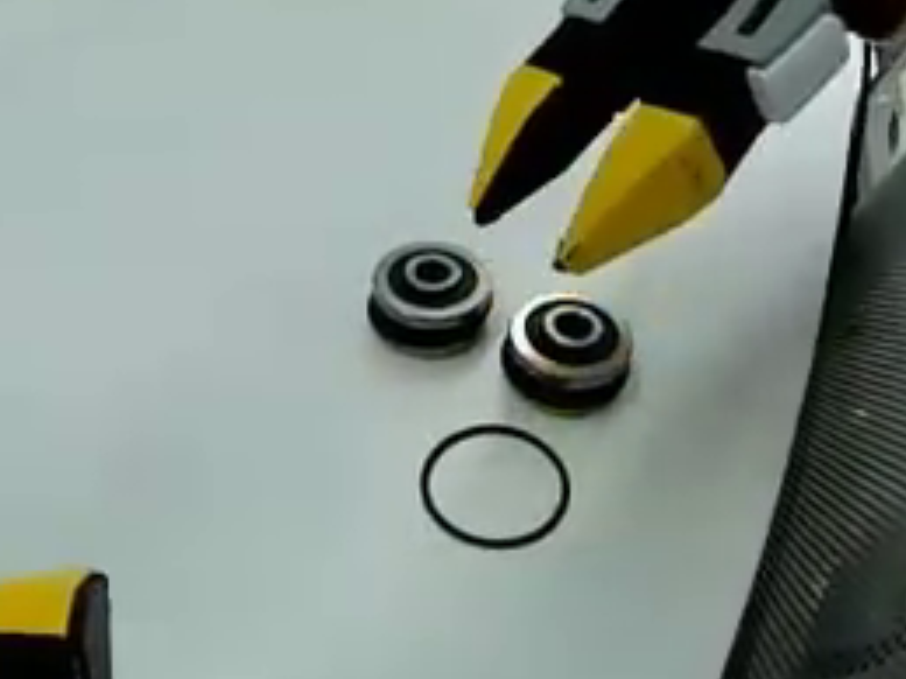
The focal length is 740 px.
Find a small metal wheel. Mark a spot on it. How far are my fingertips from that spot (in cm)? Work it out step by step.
Where the fingertips would meet: at (561, 595), depth ~ 11.6 cm
Small metal wheel: at (428, 288), depth ~ 25.1 cm
Forward = object depth - fingertip depth = 25.1 - 11.6 = 13.5 cm
Right of the fingertips ~ -4.2 cm
Down from the fingertips ~ -4.5 cm
Total distance = sqrt(forward**2 + right**2 + down**2) = sqrt(13.5**2 + (-4.2)**2 + (-4.5)**2) = 14.8 cm
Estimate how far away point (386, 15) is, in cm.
49.8
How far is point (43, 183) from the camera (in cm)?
30.5
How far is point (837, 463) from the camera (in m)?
0.254
